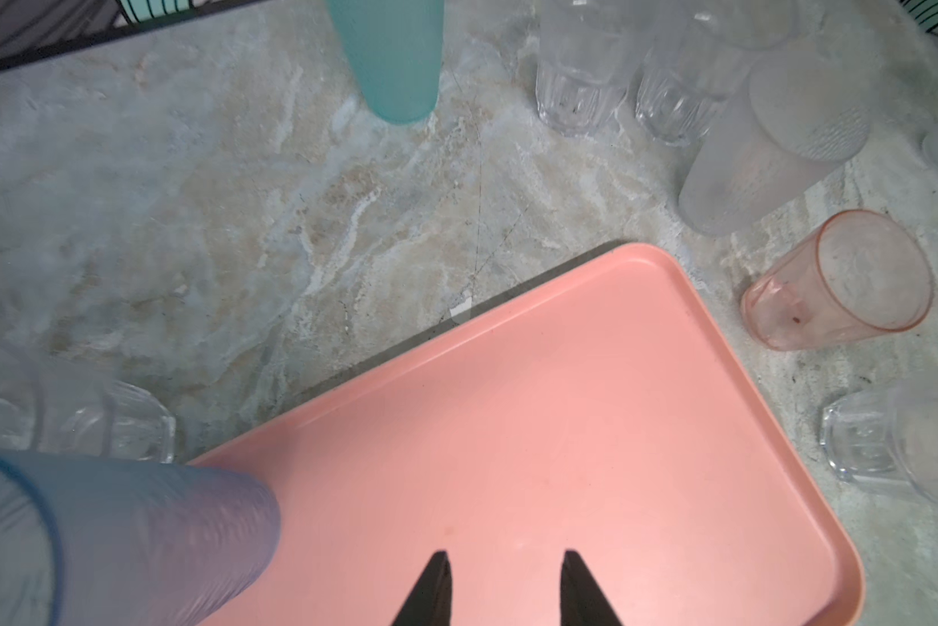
[request] Sideways move to line up with the blue-grey tumbler at 144,548, please. No need to be exact.
[reply] left 5 inches
[request] Does the TCP fall short of the blue-grey tumbler at 144,548 after 0.4 inches along its heading?
[reply] yes
